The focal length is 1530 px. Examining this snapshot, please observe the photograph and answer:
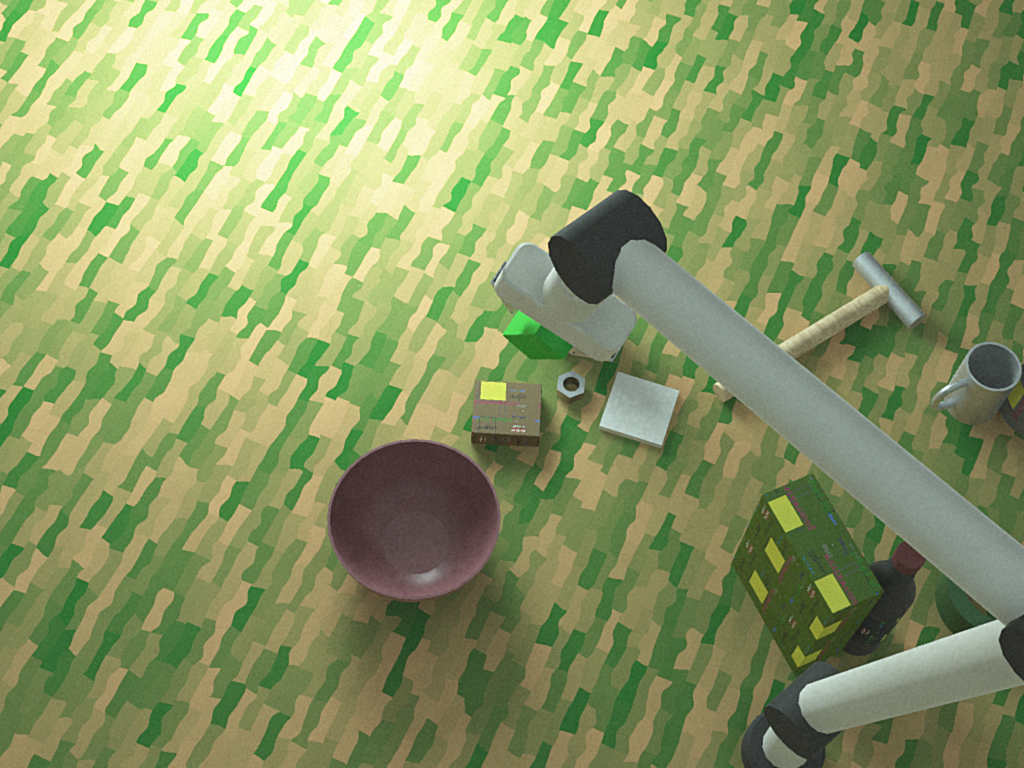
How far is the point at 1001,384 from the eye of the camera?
1846 millimetres

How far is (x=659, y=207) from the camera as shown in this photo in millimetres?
1986

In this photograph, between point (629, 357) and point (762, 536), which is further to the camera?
point (629, 357)

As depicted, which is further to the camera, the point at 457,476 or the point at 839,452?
the point at 457,476

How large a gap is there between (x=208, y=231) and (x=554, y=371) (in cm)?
47.7

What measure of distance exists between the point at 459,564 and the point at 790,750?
41.9cm

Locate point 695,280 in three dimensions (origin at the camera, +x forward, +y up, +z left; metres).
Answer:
(1.196, 0.081, -0.143)

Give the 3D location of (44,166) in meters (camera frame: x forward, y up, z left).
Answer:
(1.979, 0.281, 0.603)

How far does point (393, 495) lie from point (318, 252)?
1.165 feet

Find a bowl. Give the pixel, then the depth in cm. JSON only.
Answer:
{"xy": [413, 520], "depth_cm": 176.4}

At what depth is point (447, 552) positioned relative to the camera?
5.733ft

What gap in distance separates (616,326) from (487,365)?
0.512 meters

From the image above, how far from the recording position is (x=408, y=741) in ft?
5.409

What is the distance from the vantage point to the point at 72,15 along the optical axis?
6.882 feet

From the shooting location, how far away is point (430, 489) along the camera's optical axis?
5.804 feet

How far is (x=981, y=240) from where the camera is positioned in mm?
1981

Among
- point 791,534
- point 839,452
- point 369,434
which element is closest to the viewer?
point 839,452

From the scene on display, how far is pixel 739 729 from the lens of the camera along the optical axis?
166.9cm

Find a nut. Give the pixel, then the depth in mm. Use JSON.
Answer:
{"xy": [568, 394], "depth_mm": 1834}
